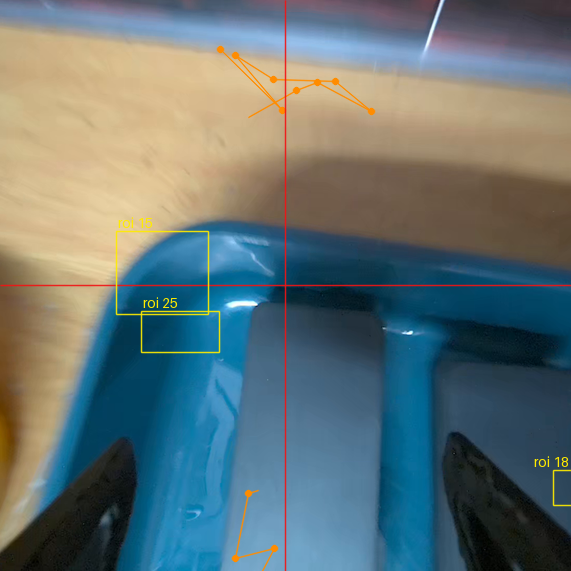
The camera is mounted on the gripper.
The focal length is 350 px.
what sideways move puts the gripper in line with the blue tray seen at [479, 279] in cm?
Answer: The arm's lateral step to align the jaws with the blue tray seen at [479, 279] is 7.2 cm right.
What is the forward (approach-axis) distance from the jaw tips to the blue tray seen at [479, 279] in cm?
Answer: The remaining forward travel before the fingers are even with the blue tray seen at [479, 279] is 5.6 cm.
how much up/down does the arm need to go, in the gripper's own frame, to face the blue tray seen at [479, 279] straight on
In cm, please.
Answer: The up/down offset of the blue tray seen at [479, 279] from the tool axis, in the gripper frame, is 1.9 cm up.
